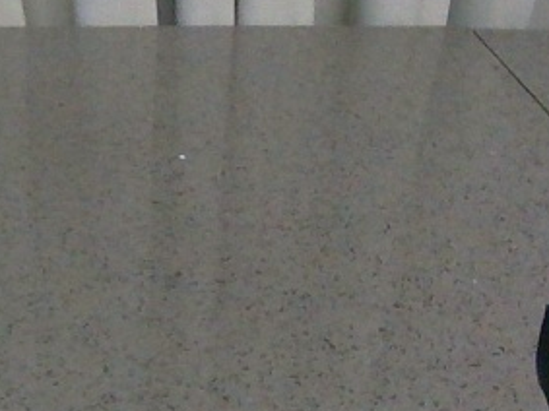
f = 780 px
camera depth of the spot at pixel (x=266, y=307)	0.34 metres
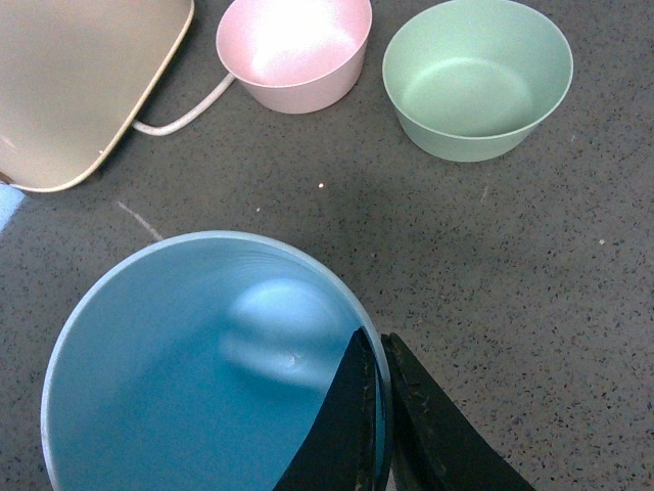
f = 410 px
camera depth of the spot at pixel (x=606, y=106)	0.28 metres
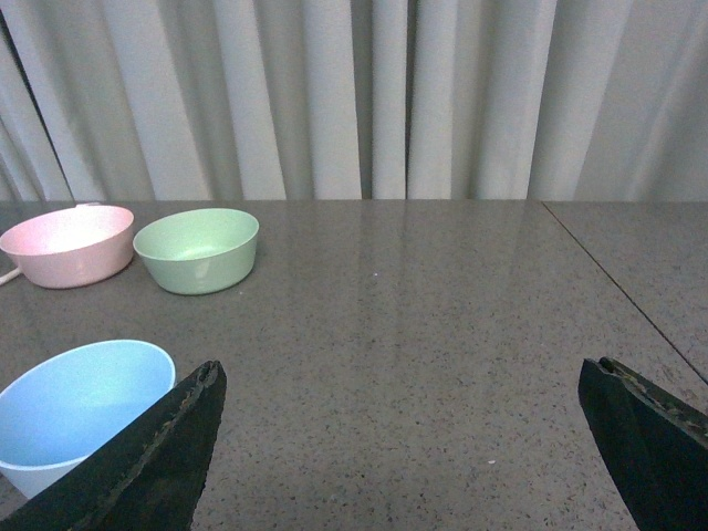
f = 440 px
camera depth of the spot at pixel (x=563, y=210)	0.60 metres
